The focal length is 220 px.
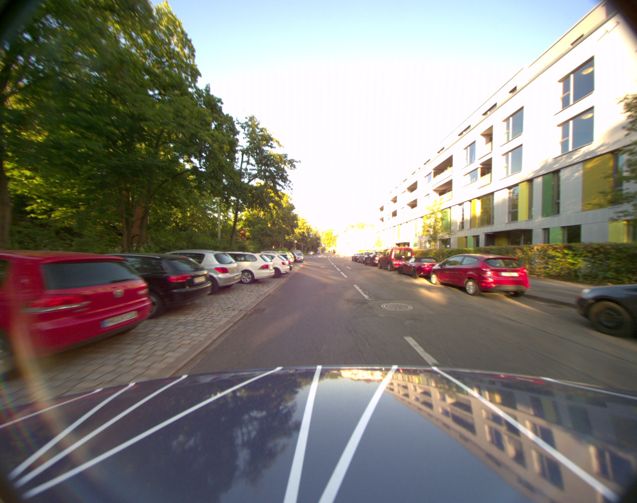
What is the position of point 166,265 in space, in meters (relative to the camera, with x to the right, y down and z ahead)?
(-3.63, 0.27, 5.31)

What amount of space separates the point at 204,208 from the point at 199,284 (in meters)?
38.6

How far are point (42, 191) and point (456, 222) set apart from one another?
34.6 m

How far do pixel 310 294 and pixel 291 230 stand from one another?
30699 mm

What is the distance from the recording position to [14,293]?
259 centimetres

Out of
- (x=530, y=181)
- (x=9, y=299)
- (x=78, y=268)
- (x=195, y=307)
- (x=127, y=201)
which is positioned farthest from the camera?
(x=530, y=181)

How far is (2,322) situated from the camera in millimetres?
2446

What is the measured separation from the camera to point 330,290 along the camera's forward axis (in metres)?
9.42

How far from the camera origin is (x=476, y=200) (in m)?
22.3

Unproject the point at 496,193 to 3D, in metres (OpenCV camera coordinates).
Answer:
(15.63, -5.35, 19.82)

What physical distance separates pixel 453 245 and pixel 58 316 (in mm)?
30089

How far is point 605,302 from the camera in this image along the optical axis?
4106 mm

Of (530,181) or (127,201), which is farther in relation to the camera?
(530,181)

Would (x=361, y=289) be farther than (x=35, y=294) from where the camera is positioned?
Yes

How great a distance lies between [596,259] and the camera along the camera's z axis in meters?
9.14

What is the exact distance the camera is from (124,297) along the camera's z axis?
3504 mm

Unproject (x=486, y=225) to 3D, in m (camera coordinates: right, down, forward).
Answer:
(18.71, -3.17, 25.04)

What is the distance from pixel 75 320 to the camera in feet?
9.22

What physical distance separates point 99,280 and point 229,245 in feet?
44.3

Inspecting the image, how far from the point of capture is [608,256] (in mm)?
9574

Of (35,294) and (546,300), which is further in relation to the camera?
(546,300)

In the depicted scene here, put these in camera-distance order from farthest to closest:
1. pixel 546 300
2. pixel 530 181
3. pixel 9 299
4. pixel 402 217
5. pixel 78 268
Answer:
pixel 402 217 → pixel 530 181 → pixel 546 300 → pixel 78 268 → pixel 9 299

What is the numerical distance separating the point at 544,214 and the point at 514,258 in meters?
5.77
